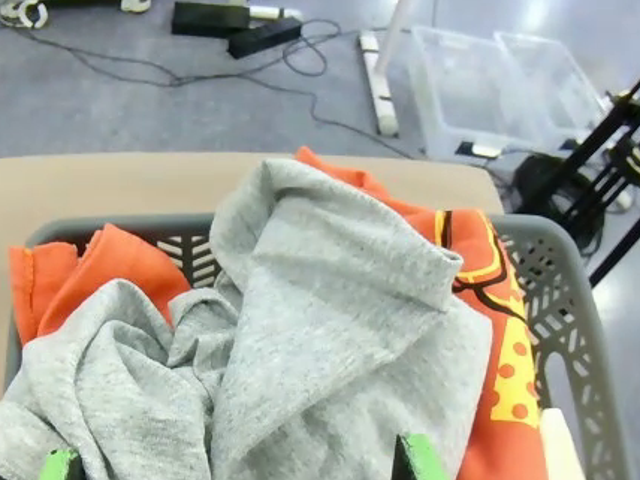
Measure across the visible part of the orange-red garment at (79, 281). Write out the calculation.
Actual span ≈ 7.8 cm
Edges: (12, 291), (177, 268)
Span in pixels = √((177 - 12)² + (291 - 268)²) = 167 px
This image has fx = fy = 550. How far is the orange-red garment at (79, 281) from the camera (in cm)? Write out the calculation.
Distance from the camera = focal length · actual span / span in pixels = 550 · 7.8 / 167 = 25.7 cm
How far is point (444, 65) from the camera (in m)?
1.78
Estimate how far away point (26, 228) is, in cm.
39.8
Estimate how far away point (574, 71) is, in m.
1.74
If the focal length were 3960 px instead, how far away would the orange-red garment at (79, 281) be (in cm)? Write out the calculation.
Distance from the camera = focal length · actual span / span in pixels = 3960 · 7.8 / 167 = 185.0 cm
